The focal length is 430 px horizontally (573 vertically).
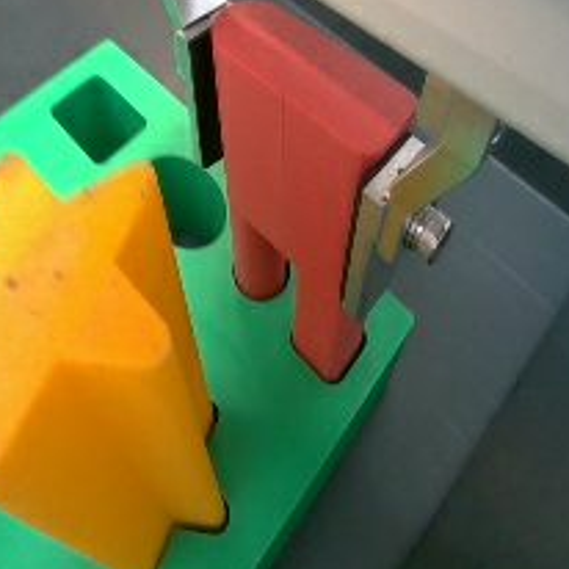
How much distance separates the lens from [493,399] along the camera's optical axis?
0.231 metres

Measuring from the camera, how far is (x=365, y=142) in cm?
10.6

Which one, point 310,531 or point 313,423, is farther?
point 310,531

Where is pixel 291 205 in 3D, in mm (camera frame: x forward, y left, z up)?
(135, -2, 18)

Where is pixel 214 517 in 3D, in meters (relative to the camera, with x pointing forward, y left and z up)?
(0.147, 0.024, -0.061)

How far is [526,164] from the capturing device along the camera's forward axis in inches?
11.44

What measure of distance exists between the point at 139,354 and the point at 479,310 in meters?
0.228

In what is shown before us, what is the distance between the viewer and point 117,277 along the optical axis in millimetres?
77

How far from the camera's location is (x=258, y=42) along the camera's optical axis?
0.123m

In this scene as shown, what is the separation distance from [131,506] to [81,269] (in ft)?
0.193

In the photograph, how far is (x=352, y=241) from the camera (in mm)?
126

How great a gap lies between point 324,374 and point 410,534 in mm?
79

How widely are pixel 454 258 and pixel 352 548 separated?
5.68 inches

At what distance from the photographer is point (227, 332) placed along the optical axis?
0.186m

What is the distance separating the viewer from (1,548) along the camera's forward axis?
0.148 m

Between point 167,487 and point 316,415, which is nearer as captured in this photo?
point 167,487

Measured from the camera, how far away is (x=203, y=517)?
14.5 centimetres

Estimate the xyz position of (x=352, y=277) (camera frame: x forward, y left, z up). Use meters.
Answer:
(0.128, -0.020, 0.001)

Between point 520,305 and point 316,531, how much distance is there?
15.5cm

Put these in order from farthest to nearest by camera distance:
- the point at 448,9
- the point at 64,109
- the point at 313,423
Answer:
1. the point at 64,109
2. the point at 313,423
3. the point at 448,9

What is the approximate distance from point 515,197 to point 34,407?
0.299m

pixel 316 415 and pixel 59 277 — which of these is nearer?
pixel 59 277

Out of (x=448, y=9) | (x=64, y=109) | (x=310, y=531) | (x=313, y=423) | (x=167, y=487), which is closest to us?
(x=448, y=9)
